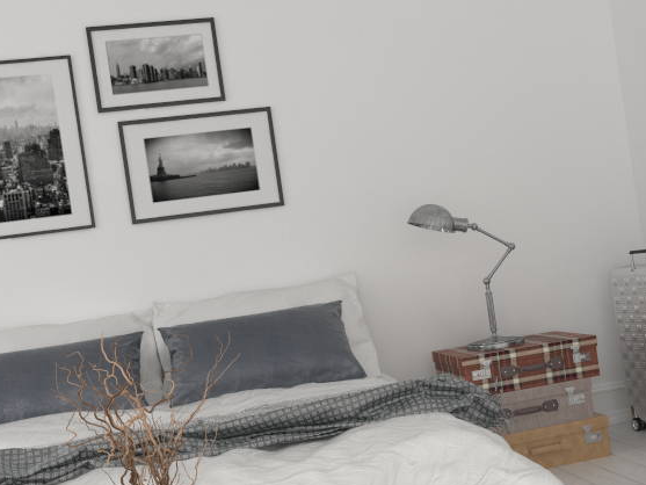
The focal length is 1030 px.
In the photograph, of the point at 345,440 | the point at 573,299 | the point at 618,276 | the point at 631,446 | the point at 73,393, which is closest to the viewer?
the point at 345,440

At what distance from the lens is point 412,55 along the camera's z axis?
522cm

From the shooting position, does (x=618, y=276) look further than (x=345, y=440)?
Yes

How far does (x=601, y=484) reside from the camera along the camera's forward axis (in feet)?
13.3

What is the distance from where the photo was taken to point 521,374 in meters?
4.50

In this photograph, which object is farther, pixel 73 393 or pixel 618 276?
pixel 618 276

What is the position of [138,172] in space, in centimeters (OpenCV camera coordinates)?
(-86, -33, 499)

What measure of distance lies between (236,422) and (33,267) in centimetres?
208

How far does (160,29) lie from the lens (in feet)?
16.5

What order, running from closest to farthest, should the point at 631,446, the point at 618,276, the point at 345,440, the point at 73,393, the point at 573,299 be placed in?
the point at 345,440 → the point at 73,393 → the point at 631,446 → the point at 618,276 → the point at 573,299

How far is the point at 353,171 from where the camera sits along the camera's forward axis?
16.9ft

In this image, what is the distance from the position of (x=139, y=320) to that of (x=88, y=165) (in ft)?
2.53

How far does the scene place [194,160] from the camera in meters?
5.03

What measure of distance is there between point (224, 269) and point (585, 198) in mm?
1911

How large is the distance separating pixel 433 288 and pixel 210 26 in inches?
66.2

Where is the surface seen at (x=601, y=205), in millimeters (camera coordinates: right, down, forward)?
(1473, -195, 5344)

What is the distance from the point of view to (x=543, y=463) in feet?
14.7

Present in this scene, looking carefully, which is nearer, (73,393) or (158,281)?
(73,393)

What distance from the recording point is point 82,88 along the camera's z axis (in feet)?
16.3

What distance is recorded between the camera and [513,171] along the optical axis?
5.28 m

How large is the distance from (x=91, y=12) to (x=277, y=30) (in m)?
0.87

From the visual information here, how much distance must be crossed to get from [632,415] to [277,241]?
1.97 m

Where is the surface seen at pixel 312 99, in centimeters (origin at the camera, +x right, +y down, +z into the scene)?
(-5, -71, 514)
